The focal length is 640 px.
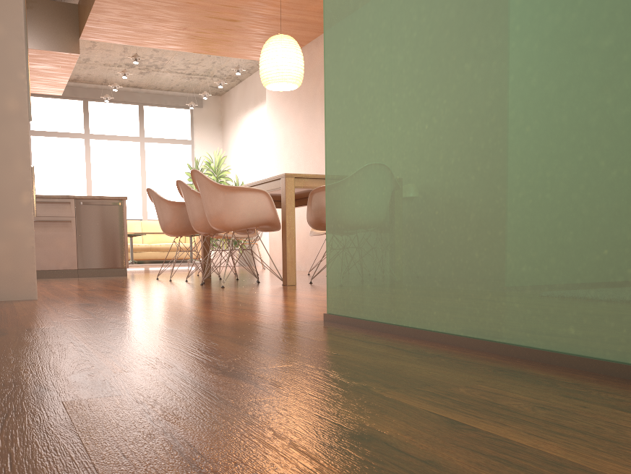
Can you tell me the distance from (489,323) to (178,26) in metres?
6.72

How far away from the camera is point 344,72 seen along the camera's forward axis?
84.7 inches

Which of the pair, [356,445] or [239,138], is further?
[239,138]

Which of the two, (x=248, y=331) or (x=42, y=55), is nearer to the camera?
(x=248, y=331)

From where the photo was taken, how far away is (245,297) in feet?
11.4

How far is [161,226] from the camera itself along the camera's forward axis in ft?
19.6

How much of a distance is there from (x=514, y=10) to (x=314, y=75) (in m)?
6.70

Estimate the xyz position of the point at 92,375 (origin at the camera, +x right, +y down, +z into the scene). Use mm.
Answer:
(-459, 283, 1276)

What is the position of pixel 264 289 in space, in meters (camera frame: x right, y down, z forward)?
(-0.35, 0.35, 4.28)

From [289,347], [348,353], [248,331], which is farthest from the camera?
[248,331]

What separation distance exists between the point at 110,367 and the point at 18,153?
260cm

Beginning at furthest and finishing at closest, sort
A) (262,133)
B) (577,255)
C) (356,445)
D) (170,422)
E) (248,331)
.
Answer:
(262,133)
(248,331)
(577,255)
(170,422)
(356,445)

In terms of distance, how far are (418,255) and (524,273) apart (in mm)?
389

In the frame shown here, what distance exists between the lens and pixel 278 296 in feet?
11.7

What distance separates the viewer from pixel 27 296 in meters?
3.53

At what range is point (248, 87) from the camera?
39.0 ft

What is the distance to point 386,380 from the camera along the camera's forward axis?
1.20 meters

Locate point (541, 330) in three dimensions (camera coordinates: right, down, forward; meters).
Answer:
(0.49, 0.20, 1.39)

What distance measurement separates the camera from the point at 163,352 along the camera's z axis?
157cm

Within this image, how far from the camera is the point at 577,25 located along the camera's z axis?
4.38ft

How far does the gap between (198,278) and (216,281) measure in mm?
734

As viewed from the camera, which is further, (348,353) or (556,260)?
(348,353)

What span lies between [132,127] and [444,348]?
11.6 metres
